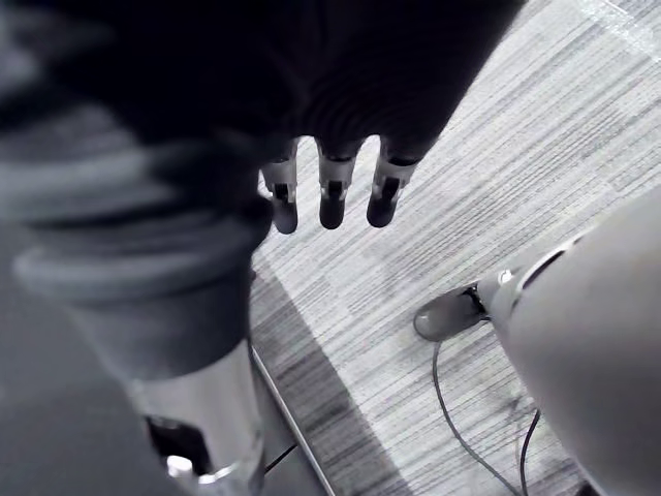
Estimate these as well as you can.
distance camera to pixel (379,398): 549 millimeters
distance camera to pixel (446,219): 543 millimeters
distance camera to pixel (225,258): 67 millimeters
